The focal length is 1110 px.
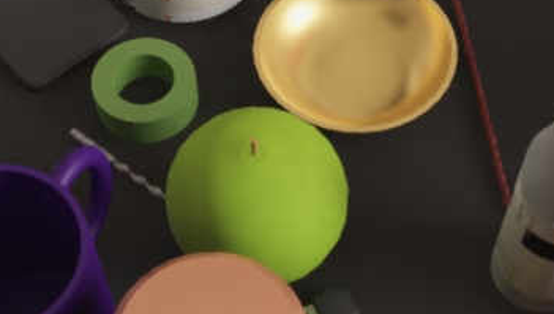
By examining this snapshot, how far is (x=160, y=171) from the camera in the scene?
1.860 feet

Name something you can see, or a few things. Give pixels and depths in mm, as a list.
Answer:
- bowl [355, 51]: 601 mm

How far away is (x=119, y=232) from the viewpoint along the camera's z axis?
54.8cm

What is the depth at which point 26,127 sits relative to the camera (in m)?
0.582

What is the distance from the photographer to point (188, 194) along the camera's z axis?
484 millimetres
